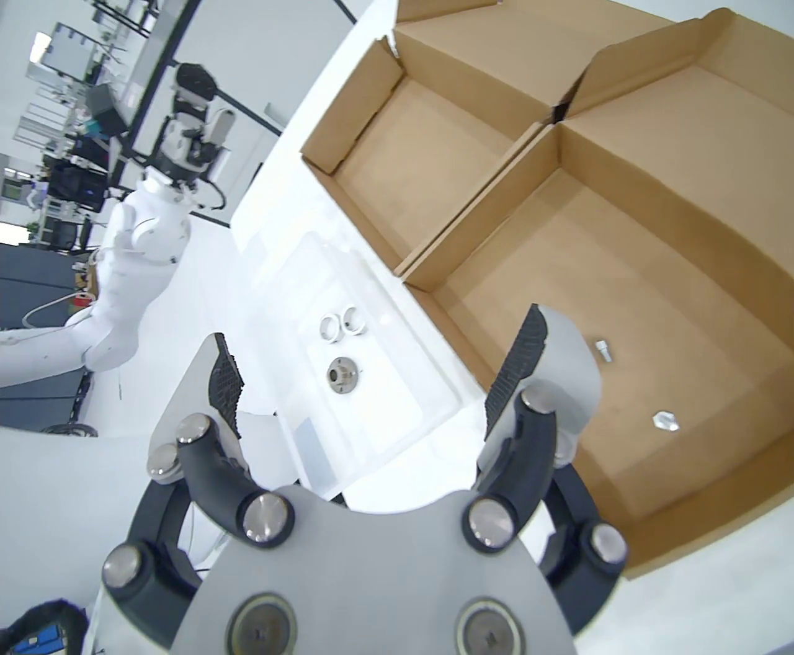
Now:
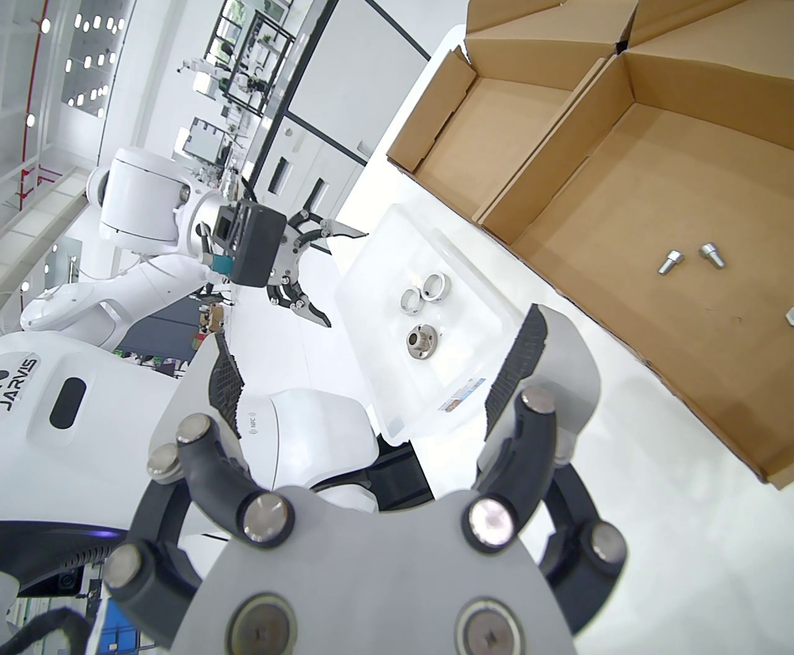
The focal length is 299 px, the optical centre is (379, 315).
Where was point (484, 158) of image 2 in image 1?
[408, 182]
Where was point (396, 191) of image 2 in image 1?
[311, 189]
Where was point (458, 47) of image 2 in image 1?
[384, 37]
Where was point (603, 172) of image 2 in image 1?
[521, 237]
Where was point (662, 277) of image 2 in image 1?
hidden
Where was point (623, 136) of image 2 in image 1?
[544, 203]
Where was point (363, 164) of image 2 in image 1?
[274, 132]
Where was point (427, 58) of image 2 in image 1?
[351, 20]
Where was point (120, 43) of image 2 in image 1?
out of view
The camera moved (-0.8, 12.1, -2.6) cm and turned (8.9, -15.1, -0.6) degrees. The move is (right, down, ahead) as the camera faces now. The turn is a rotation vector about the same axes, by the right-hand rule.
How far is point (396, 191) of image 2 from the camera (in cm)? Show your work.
In image 1: (311, 189)
Lens distortion: small
With the camera's turn undone = (311, 189) rotated by (-8.9, 15.1, 0.6) degrees = (393, 243)
Disparity in y = 243 - 191 = 52 px
Pixels from centre = 243 - 315 = -72 px
Depth = (focal length * move down - pixels from centre * move ahead) / disparity = (299 * 12.1 - (-72) * (-2.6)) / 52 = (3617.9 - 187.2) / 52 = 3430.7 / 52 = 66.0 cm
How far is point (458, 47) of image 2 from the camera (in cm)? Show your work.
In image 1: (384, 37)
Lens distortion: too large to triangulate
Depth by eye: about 49.1 cm
